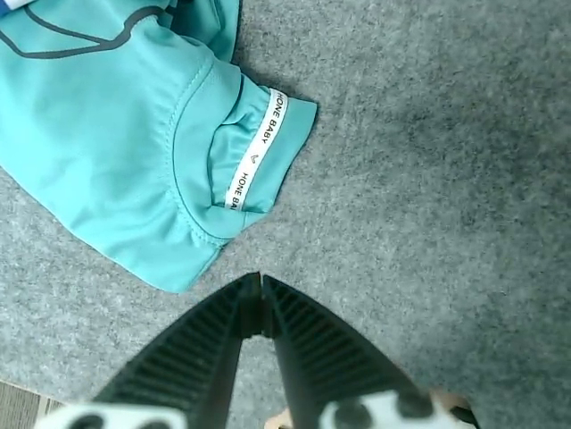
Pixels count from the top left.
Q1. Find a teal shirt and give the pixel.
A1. 97,151

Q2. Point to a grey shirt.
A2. not in frame

